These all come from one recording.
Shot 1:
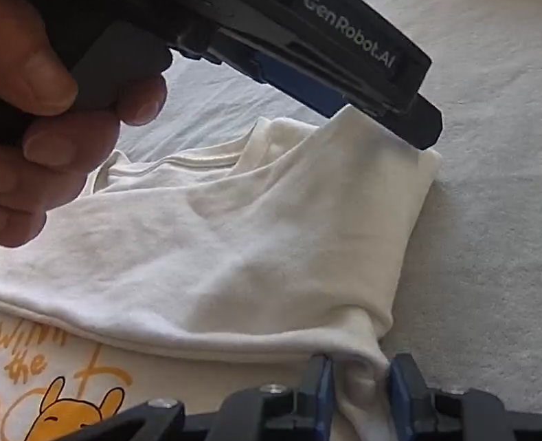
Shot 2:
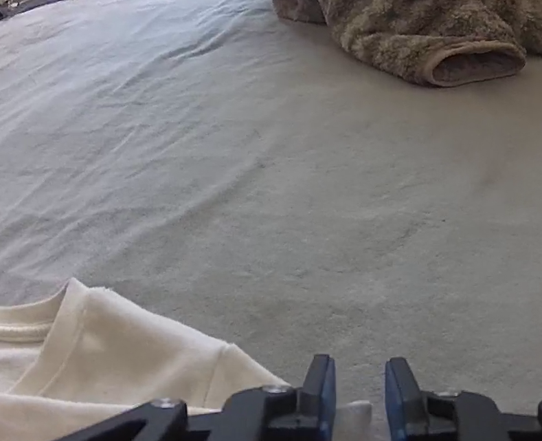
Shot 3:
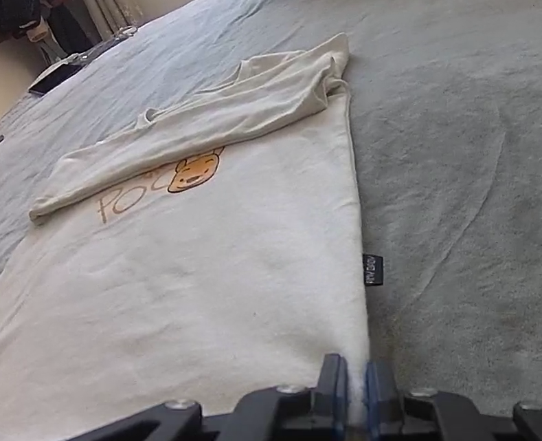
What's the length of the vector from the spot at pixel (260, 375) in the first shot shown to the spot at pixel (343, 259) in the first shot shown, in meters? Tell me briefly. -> approx 0.053 m
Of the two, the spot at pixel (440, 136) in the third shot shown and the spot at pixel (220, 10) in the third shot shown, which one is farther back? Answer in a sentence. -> That's the spot at pixel (220, 10) in the third shot shown.
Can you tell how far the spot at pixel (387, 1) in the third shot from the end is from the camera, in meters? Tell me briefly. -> 0.497 m.
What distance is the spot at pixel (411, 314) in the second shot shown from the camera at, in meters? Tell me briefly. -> 0.202 m, roughly.
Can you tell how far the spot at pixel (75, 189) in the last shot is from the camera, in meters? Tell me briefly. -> 0.504 m or so.
